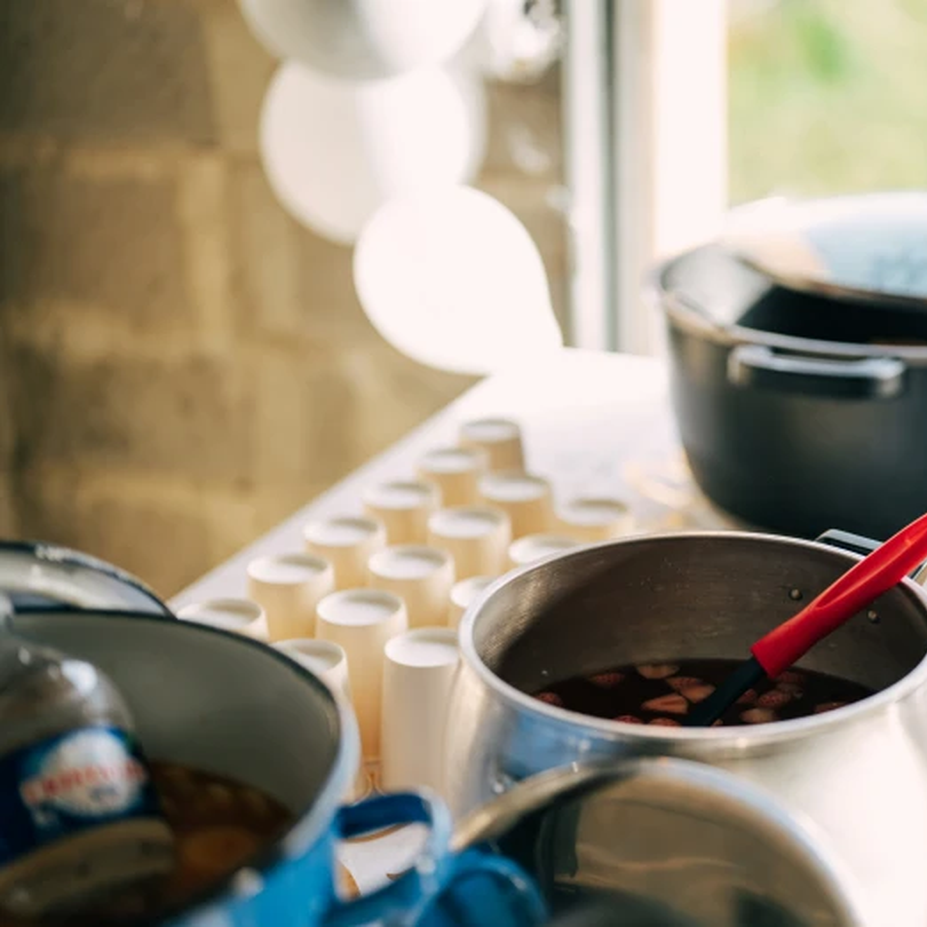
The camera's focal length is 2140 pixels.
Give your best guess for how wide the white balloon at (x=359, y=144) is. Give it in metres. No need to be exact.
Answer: 0.2 m
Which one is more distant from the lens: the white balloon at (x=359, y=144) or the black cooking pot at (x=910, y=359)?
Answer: the white balloon
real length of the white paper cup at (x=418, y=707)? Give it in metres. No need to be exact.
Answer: 0.1 m
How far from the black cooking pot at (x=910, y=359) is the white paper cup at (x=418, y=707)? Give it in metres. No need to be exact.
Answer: 0.4 m
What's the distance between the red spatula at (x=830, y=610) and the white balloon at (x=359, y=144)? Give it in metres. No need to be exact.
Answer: 1.0 m
